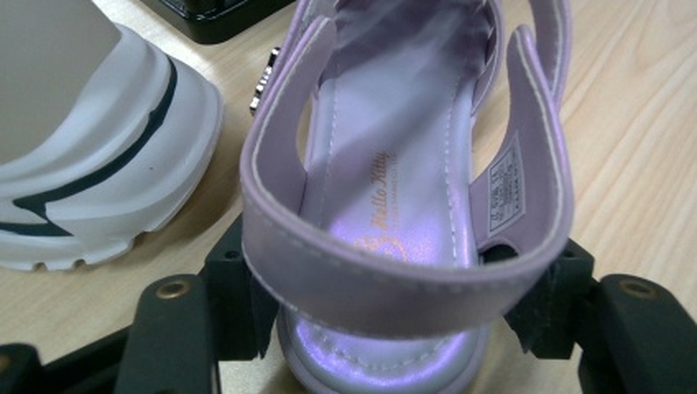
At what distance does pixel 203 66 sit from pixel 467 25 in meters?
0.117

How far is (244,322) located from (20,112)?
70mm

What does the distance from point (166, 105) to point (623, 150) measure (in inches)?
6.15

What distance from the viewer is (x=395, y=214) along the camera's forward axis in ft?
0.284

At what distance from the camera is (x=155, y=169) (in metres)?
0.101

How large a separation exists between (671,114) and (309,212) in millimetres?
148

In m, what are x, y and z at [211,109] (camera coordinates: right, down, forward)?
(-0.046, -0.029, 0.119)

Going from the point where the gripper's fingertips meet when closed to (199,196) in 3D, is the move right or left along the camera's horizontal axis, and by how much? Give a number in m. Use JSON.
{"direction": "left", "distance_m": 0.062}

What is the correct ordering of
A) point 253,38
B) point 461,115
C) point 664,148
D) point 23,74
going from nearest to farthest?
point 23,74, point 461,115, point 664,148, point 253,38

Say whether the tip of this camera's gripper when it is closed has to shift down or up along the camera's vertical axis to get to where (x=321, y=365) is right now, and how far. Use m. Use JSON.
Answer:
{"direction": "down", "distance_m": 0.026}

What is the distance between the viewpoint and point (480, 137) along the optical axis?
0.134m

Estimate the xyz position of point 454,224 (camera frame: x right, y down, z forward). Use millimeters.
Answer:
(25, 6, 86)

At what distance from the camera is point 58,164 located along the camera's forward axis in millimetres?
88

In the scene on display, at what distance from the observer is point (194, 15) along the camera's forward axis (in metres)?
0.165

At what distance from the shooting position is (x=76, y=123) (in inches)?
3.42

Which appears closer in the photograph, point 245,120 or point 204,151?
point 204,151

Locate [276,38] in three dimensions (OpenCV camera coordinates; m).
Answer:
(-0.035, -0.077, 0.173)

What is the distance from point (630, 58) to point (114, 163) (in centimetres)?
20.2

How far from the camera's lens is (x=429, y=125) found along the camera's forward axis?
102 mm

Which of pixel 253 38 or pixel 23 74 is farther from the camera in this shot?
pixel 253 38

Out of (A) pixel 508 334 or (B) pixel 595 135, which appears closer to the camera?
(A) pixel 508 334

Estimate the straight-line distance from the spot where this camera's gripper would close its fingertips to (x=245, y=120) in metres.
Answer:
0.071

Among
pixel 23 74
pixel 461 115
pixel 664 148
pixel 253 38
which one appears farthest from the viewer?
pixel 253 38

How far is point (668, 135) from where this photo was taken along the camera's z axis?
13.2 centimetres

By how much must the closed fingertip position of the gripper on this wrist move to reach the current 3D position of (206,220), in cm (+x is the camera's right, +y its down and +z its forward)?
(-5.8, 0.1, 0.7)

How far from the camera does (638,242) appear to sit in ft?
0.363
